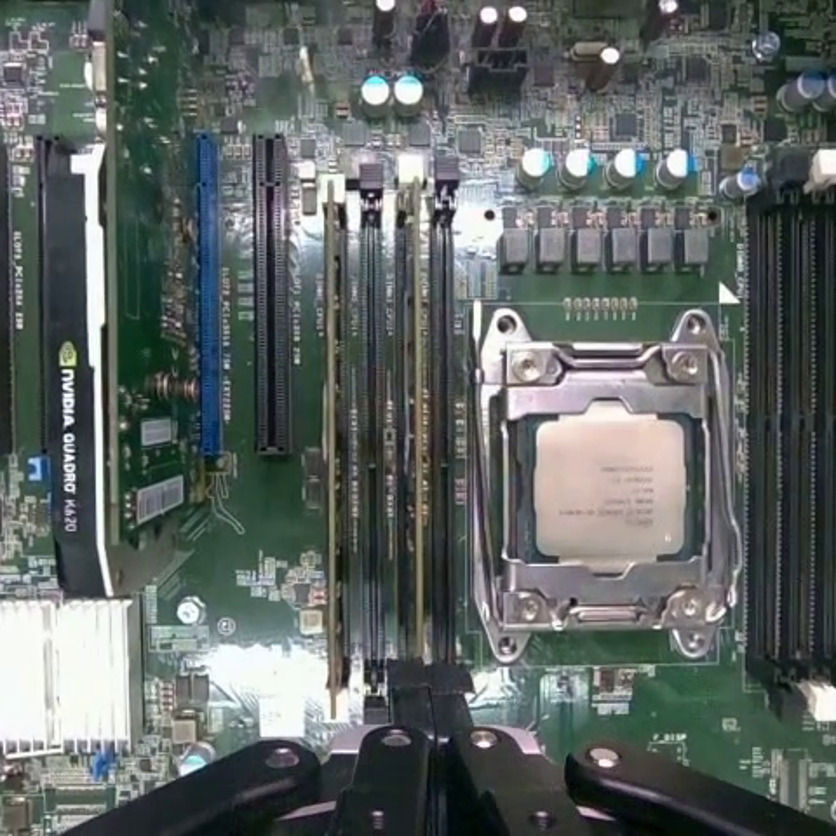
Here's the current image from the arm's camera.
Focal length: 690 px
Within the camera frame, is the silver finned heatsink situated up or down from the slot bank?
down
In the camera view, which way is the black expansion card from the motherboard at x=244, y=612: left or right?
left
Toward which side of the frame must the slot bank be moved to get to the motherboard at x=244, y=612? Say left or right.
left
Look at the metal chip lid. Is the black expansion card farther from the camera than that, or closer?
closer
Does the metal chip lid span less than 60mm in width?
Yes
